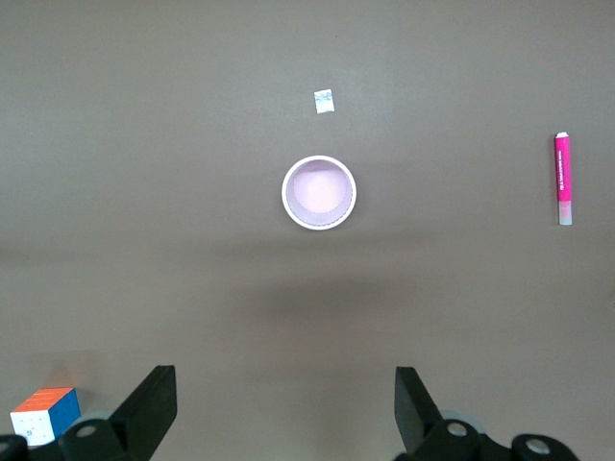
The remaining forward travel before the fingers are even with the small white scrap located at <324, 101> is 37 centimetres.
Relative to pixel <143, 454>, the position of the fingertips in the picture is higher.
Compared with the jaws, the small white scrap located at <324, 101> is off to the right.
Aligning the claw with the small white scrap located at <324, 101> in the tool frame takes 3 centimetres to the right and 22 centimetres up.
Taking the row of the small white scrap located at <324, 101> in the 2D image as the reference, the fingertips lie below it.
